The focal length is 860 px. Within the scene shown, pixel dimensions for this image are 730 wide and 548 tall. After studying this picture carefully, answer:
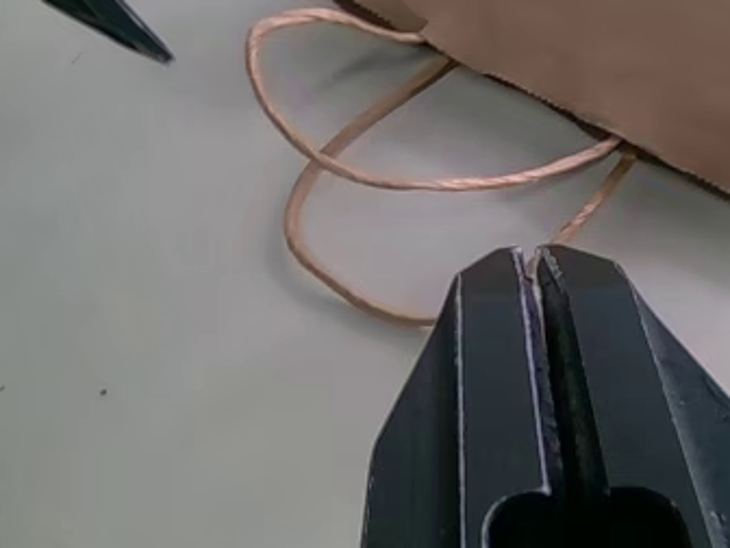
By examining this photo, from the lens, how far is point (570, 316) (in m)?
0.08

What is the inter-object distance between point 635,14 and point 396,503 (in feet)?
0.77

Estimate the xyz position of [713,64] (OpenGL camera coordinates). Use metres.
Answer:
(0.106, 0.064, -0.248)

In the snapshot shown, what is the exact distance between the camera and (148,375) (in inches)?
9.92

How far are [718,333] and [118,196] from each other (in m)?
0.19

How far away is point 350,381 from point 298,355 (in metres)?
0.02

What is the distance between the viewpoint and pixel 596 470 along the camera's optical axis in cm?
6.3

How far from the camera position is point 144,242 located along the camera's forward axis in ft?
0.90

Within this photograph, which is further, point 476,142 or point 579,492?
point 476,142

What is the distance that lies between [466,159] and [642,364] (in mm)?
203

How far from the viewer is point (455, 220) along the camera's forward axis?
0.848 feet

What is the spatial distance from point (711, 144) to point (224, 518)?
17.1 cm

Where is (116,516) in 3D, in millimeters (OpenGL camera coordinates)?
(-64, -62, -234)

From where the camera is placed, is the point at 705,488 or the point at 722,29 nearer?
the point at 705,488

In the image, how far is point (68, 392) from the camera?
0.25 m

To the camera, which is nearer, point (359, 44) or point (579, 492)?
point (579, 492)

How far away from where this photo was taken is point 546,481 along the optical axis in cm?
6.3

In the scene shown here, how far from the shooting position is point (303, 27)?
305mm

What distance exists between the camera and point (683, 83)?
25.0cm

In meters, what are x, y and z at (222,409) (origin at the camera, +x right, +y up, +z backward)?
(-0.038, -0.037, -0.244)
